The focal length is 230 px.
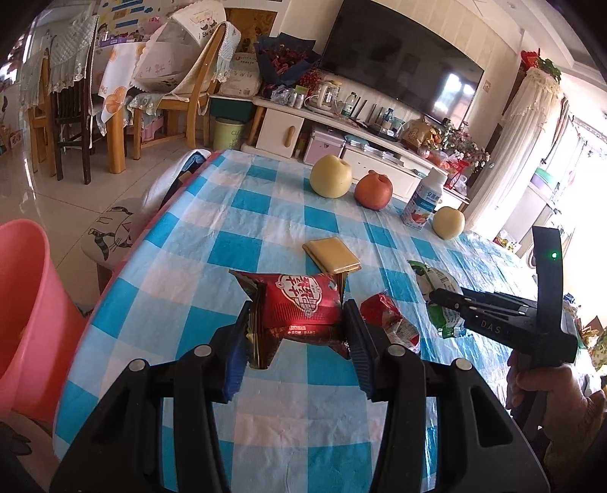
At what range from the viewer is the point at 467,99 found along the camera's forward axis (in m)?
1.217

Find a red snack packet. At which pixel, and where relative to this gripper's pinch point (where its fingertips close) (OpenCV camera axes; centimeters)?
(303, 299), offset (0.2, -1.2, -2.8)

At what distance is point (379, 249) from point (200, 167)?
1.146 feet

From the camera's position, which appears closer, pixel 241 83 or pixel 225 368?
pixel 225 368

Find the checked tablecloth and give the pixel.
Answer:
[235,212]

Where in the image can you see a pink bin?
(22, 303)

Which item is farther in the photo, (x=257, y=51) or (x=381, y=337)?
(x=257, y=51)

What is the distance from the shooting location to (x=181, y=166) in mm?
331

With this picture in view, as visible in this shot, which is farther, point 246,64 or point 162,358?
point 246,64

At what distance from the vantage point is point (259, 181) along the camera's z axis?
1.323ft

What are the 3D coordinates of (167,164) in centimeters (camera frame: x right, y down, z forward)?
(-82.1, -52.0, 121.2)

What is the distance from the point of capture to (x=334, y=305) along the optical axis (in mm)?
110

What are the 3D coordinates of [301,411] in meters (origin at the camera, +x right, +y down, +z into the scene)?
(0.001, 0.131, 0.152)

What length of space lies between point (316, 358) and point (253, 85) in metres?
1.591

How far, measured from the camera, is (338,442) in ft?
0.448

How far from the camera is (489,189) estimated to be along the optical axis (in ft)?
4.504

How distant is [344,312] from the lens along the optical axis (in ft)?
0.357

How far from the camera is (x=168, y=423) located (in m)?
0.111

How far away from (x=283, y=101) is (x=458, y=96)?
139.0 centimetres

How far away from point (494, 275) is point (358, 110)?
1.507m

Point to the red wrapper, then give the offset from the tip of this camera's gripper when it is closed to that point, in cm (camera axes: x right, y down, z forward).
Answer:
(386, 318), offset (8.9, 3.8, 8.8)
